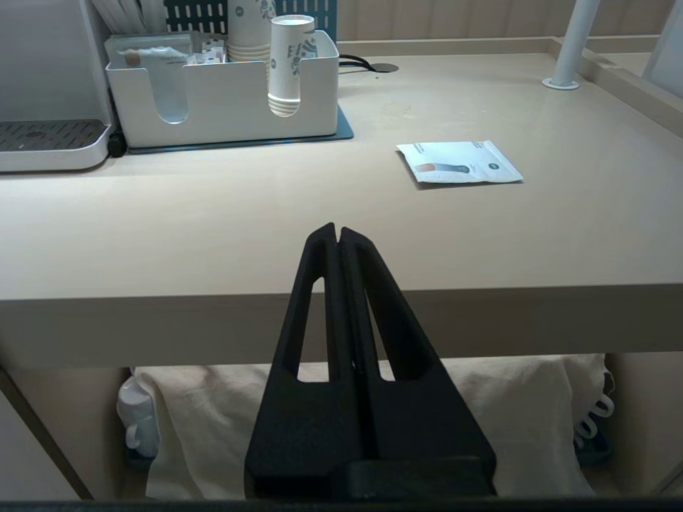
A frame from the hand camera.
(1) Need depth of the spot at pixel 277,301 from the camera. No need to be exact.
Solution: About 39 centimetres
(2) What's the z-distance of the spot at pixel 383,86 from the camera? No need to be exact.
Solution: About 79 centimetres
(3) How far is the spot at pixel 442,40 from where the picture was taken? No need to be exact.
Solution: About 93 centimetres
(4) Guess how far the spot at pixel 97,427 is from the lens. No need to be exact.
Solution: About 63 centimetres
(5) Does the spot at pixel 292,225 fall at a range of less than 70 centimetres from the camera? (yes/no)
Solution: Yes
